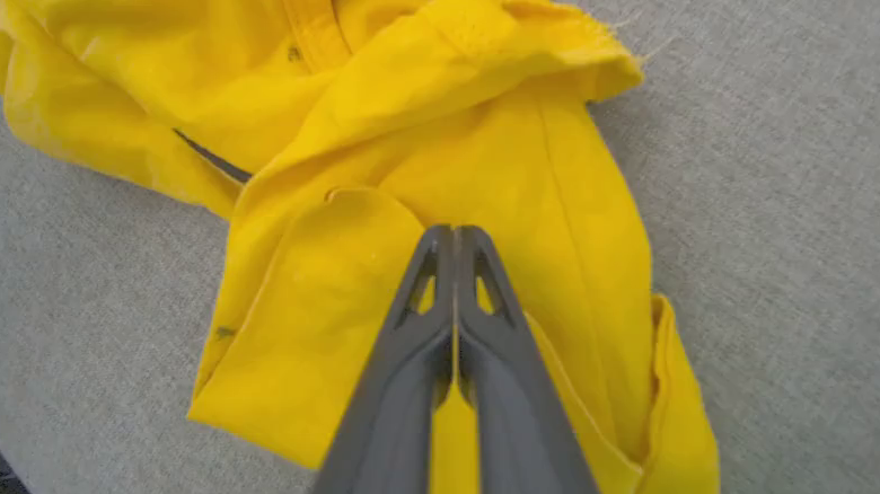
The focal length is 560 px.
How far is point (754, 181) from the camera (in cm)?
14.5
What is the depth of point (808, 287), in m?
0.136
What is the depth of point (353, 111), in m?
0.116
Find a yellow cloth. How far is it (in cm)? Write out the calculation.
Location: (370, 71)
Opposite edges: (223, 278), (615, 38)
Size in the image = √((615 − 223)² + (278 − 38)²) = 460 px
True size ≈ 10.4 cm
Distance from the camera = focal length × true size / size in the image = 560 × 10.4 / 460 = 12.7 cm
